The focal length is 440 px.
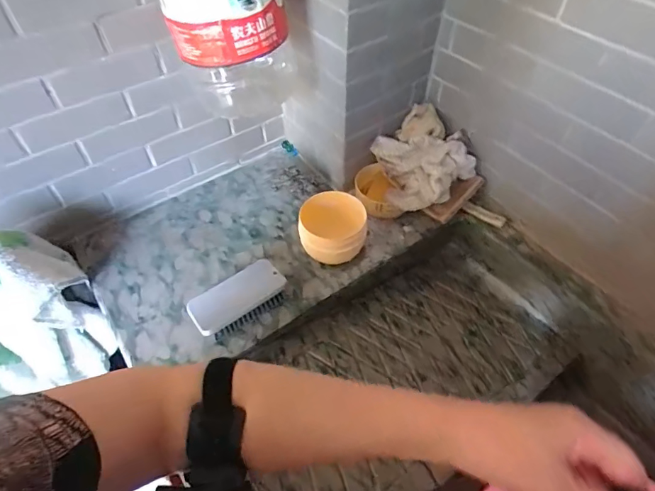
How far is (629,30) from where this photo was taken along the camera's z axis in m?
0.487

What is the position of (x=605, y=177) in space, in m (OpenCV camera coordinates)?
(0.382, -0.094, 0.603)

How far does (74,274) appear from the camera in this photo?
24.47 inches

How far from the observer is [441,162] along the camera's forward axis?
70.4 cm

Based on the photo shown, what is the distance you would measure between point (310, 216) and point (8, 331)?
0.439m

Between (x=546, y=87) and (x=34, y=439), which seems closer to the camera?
(x=34, y=439)

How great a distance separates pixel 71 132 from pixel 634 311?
2.871ft

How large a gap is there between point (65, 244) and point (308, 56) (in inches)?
18.91

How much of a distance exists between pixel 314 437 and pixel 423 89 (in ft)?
2.165

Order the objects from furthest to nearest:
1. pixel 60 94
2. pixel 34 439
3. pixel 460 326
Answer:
1. pixel 460 326
2. pixel 60 94
3. pixel 34 439

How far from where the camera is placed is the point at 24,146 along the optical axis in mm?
587

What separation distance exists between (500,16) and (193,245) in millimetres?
558

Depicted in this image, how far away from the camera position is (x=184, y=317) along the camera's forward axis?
2.039ft

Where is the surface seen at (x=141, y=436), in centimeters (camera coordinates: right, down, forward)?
(-12.4, 12.6, 29.1)

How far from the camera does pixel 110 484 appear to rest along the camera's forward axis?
28.8 centimetres

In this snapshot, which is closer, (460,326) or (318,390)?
(318,390)

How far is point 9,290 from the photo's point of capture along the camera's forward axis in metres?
0.554

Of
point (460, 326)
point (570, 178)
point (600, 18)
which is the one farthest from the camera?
point (460, 326)

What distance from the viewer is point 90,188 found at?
684mm

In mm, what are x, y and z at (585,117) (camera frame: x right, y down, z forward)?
(342, -170, 582)

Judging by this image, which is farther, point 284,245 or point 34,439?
point 284,245

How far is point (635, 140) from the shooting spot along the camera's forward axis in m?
0.541

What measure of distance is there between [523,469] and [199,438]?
210 millimetres
